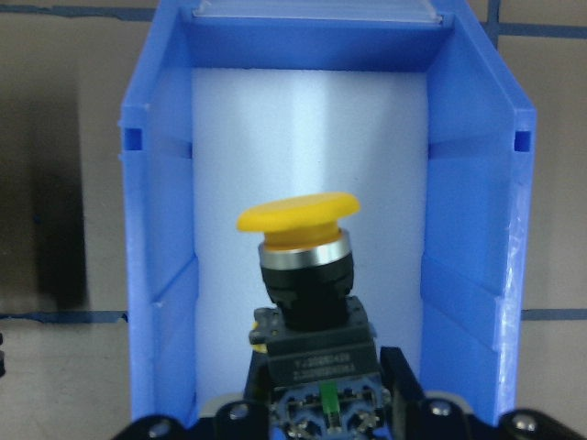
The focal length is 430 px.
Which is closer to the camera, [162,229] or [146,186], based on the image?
[146,186]

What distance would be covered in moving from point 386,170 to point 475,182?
79 millimetres

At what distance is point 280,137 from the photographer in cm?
31.3

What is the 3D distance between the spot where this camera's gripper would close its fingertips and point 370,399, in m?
0.035

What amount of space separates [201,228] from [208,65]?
0.117 metres

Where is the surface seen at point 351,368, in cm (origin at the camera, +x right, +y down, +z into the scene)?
(1.8, 4.6, 13.3)

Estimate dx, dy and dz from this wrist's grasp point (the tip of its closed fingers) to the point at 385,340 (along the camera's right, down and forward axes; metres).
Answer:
(0.059, 0.036, 0.173)

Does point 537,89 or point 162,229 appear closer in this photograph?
point 162,229

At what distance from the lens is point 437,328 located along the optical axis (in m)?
0.304

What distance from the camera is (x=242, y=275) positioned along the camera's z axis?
32.1cm

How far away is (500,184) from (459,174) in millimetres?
47

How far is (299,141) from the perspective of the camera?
314 millimetres

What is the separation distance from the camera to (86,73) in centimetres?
32.7

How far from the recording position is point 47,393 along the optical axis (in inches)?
13.84

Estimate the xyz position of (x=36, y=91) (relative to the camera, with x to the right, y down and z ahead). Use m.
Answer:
(-0.199, -0.099, 0.326)

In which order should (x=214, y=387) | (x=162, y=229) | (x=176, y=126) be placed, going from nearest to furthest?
1. (x=162, y=229)
2. (x=176, y=126)
3. (x=214, y=387)

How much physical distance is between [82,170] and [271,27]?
0.184 m

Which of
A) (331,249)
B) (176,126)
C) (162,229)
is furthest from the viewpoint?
(176,126)

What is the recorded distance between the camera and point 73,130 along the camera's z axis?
331 mm

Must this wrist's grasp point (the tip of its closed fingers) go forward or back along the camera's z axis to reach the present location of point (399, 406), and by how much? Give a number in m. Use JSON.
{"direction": "back", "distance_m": 0.041}

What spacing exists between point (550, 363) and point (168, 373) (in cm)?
32.7

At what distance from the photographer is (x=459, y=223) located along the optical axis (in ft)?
0.895

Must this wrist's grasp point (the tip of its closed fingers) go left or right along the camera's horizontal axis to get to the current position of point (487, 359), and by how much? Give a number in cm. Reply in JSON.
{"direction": "right", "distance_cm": 9.6}

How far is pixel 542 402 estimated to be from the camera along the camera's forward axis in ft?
1.232

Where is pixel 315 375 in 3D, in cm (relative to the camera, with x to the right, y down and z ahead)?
(0.6, 4.7, 12.9)

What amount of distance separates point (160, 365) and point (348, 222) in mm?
166

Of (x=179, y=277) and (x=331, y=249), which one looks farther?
(x=179, y=277)
